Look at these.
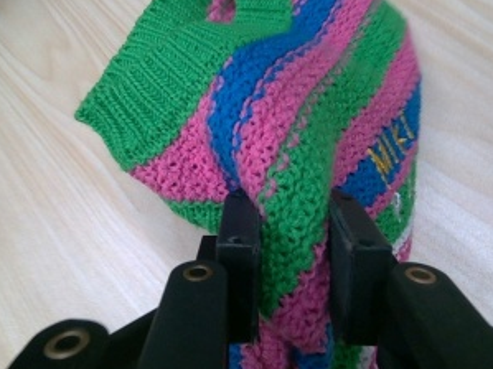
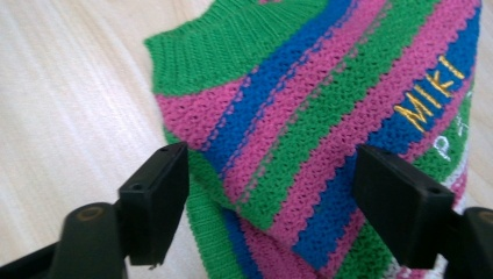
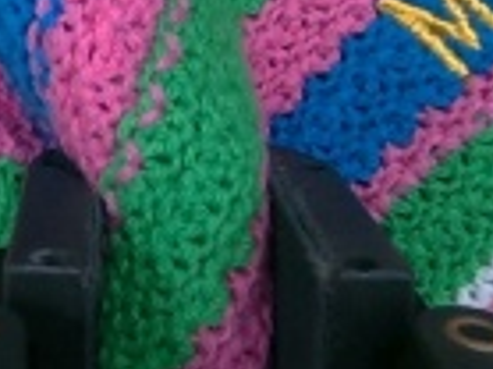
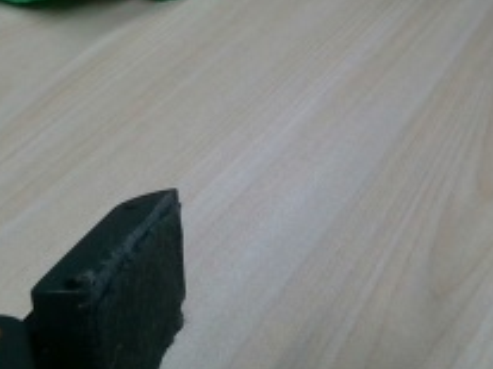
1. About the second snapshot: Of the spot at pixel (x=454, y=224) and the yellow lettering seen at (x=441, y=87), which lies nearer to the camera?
the spot at pixel (x=454, y=224)
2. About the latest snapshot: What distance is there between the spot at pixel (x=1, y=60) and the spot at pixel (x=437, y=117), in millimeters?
169 millimeters
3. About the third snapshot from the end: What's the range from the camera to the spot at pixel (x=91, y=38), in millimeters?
131 millimeters
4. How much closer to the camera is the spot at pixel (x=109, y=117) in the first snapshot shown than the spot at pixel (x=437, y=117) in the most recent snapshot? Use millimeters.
64 millimeters
